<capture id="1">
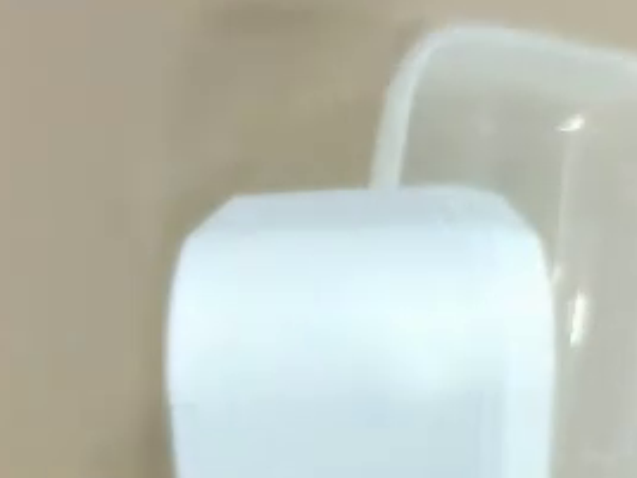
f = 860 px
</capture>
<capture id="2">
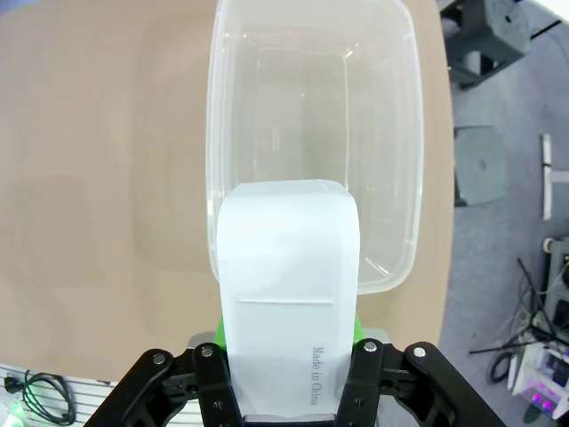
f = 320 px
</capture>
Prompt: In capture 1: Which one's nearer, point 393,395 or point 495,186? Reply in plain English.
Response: Looks like point 393,395.

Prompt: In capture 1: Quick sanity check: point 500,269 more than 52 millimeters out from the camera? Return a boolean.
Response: True

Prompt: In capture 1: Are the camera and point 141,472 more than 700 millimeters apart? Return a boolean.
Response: False

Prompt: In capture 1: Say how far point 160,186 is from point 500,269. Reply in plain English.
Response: 446 millimeters or so.

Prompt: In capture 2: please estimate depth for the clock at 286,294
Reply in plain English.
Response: The depth is 100 millimeters.

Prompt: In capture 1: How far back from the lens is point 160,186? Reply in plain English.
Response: About 526 millimeters.

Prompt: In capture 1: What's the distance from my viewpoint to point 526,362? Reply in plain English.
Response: Roughly 96 millimeters from the viewpoint.

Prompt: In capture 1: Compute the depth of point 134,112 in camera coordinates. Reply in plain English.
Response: It's roughly 519 millimeters from the lens.

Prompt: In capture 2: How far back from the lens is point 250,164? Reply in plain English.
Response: Somewhere near 386 millimeters.

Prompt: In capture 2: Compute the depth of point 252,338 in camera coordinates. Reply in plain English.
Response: Roughly 102 millimeters.

